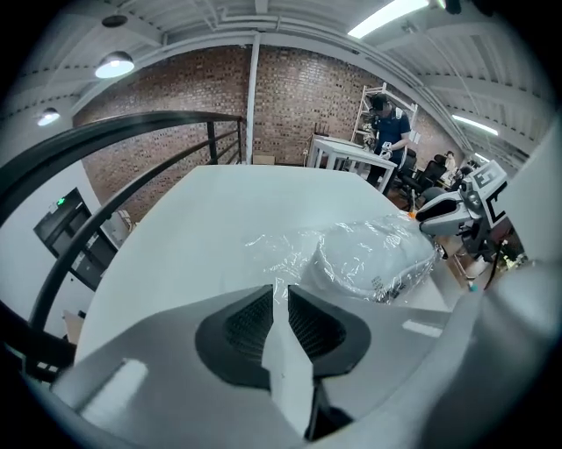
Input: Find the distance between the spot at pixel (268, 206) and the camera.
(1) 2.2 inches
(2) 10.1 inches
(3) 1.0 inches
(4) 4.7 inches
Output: 2
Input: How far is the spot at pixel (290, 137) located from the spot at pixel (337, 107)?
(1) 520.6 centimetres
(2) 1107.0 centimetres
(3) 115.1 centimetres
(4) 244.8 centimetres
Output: 3
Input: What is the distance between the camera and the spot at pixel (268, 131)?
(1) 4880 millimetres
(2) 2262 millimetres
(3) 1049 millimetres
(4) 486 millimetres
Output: 2
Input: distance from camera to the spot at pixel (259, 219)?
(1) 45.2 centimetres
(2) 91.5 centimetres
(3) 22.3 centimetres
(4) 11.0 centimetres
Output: 3
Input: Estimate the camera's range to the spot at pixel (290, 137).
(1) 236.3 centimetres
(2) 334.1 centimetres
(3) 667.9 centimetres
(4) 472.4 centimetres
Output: 1
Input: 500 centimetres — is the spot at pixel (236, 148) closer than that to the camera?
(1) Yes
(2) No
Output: 1
